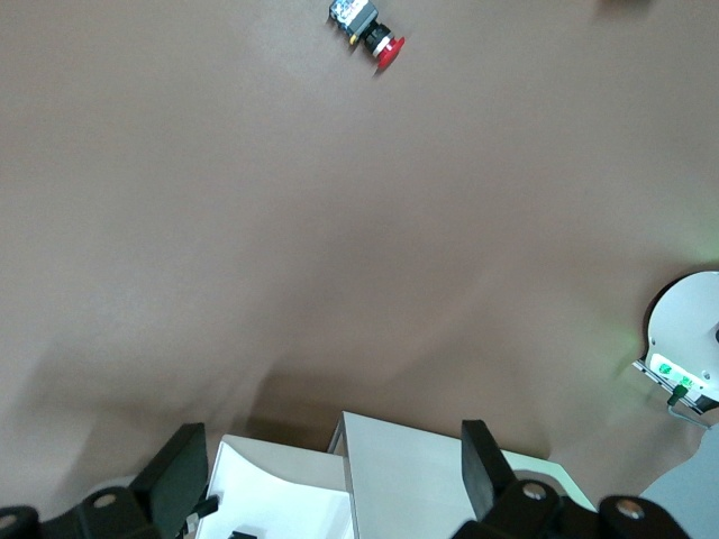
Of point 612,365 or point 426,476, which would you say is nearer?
point 426,476

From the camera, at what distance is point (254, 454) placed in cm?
47.5

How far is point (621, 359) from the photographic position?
2.049 feet

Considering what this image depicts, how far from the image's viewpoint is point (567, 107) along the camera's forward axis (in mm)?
508

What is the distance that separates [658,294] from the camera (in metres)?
0.60

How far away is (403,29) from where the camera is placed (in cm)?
46.2

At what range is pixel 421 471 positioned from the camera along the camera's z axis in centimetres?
51.8

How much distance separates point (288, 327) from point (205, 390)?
0.14 m

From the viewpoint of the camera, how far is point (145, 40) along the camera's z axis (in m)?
0.44

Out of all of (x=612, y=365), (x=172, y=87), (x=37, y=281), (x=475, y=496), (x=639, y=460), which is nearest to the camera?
(x=475, y=496)

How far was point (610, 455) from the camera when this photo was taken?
67.5 centimetres

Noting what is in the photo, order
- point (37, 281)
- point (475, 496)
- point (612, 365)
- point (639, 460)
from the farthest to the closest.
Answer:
1. point (639, 460)
2. point (612, 365)
3. point (37, 281)
4. point (475, 496)

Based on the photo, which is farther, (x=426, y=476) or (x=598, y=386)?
(x=598, y=386)

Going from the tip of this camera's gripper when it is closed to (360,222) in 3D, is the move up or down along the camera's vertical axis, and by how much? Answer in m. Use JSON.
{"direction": "up", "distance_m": 0.117}

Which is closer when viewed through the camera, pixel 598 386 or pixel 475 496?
pixel 475 496

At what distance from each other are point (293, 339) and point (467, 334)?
0.756 feet

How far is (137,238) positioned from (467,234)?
39.1 centimetres

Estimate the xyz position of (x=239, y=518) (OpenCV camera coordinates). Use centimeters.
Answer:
(-15.0, 30.4, 53.0)

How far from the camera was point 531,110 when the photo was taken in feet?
1.66

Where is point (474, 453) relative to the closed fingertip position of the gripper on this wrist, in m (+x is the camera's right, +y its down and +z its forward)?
(0.045, -0.005, -0.034)

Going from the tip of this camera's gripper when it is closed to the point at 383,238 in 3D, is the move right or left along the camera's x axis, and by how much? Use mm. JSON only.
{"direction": "right", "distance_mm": 37}

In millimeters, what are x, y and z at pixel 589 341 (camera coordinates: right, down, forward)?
(320, 100, 609)

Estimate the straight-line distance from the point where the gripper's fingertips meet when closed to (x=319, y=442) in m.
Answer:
0.48

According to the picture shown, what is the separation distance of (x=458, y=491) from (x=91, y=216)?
0.52 meters

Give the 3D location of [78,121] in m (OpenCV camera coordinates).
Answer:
(-0.298, -0.157, 0.452)

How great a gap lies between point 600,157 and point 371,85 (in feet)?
0.97

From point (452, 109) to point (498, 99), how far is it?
5.5 cm
